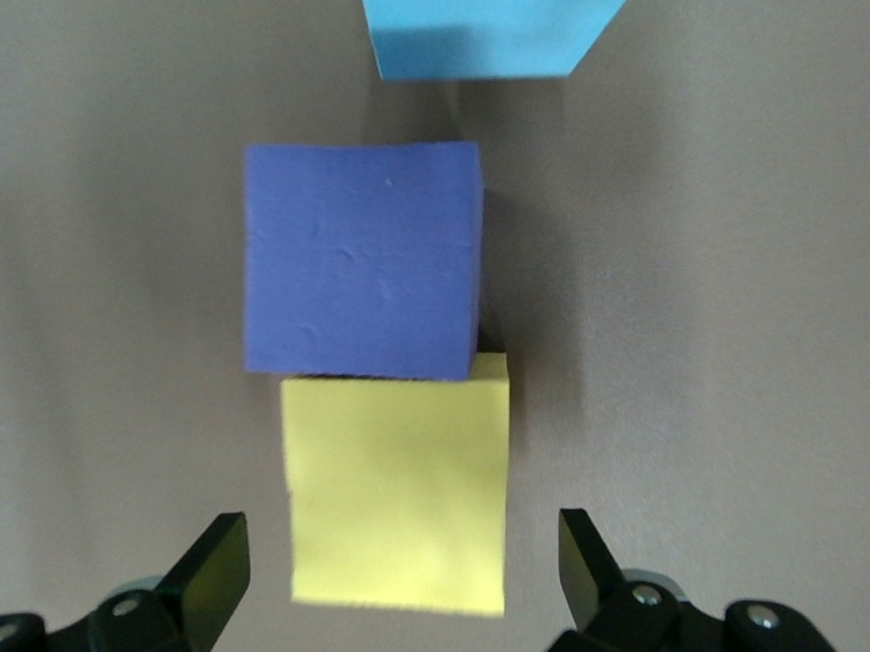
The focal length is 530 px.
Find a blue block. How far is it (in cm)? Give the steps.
Location: (483, 33)
Edge pixels: (371, 40), (596, 40)
Apparent size = 596 - 371 = 225 px
Real size ≈ 6.5 cm
Depth = focal length × real size / apparent size = 530 × 6.5 / 225 = 15.3 cm
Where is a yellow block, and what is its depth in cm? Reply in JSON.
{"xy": [398, 488], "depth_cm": 13.6}
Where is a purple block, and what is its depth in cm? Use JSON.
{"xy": [360, 258], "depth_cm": 12.6}
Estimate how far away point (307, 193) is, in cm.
12.5
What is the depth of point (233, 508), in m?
0.209
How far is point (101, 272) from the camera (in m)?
0.207
